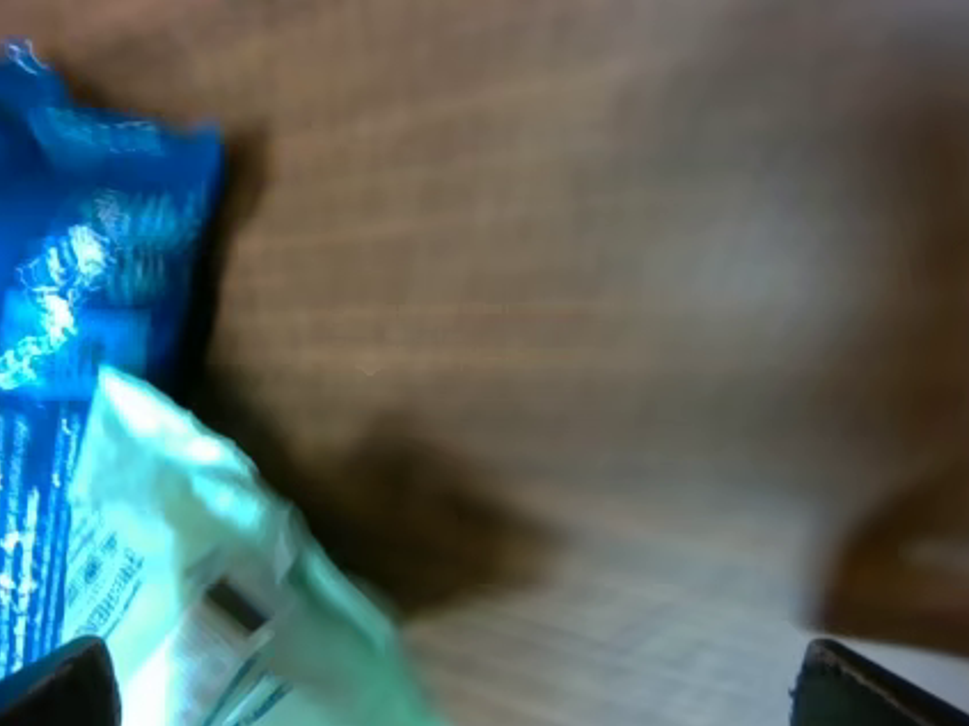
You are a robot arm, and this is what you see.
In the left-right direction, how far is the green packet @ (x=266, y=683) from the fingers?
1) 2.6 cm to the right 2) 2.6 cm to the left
2

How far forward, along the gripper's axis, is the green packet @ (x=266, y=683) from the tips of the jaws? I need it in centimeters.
0.7 cm

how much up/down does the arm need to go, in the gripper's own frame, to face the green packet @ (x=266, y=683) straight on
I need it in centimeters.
0.8 cm down

